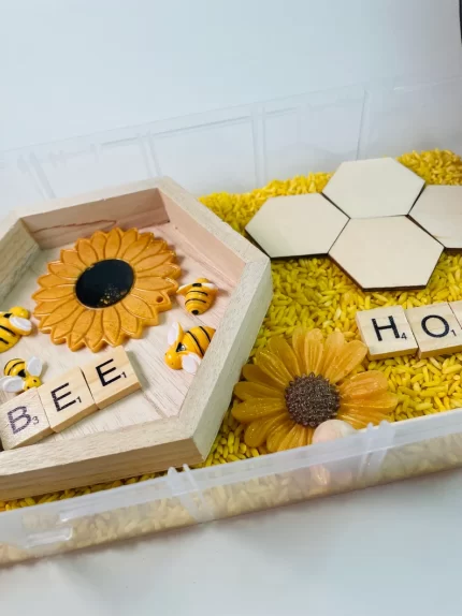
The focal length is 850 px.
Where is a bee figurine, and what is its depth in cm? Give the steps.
Location: (187, 347)
Edge pixels: (172, 367), (204, 326)
Apparent span = sqrt((204 - 172)^2 + (367 - 326)^2) = 52 px
True span: about 1.9 cm
Distance from the camera = focal length * true span / apparent span = 850 * 1.9 / 52 = 31.1 cm
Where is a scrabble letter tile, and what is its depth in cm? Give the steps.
Location: (67, 399)
Edge pixels: (55, 431), (78, 368)
Apparent span = sqrt((78 - 55)^2 + (431 - 368)^2) = 67 px
True span: about 2.4 cm
Distance from the camera = focal length * true span / apparent span = 850 * 2.4 / 67 = 30.4 cm
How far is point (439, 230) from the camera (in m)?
0.353
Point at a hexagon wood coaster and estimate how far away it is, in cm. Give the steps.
Location: (386, 252)
Edge pixels: (332, 247), (438, 258)
Apparent span = sqrt((438 - 332)^2 + (258 - 247)^2) = 107 px
True span: about 4.4 cm
Distance from the camera = focal length * true span / apparent span = 850 * 4.4 / 107 = 35.0 cm
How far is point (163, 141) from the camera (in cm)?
38.3
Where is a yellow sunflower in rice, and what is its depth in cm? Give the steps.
Location: (307, 390)
Edge pixels: (232, 409), (383, 375)
Apparent span = sqrt((383 - 232)^2 + (409 - 375)^2) = 155 px
True span: about 5.6 cm
Distance from the camera = focal length * true span / apparent span = 850 * 5.6 / 155 = 30.7 cm
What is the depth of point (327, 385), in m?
0.307
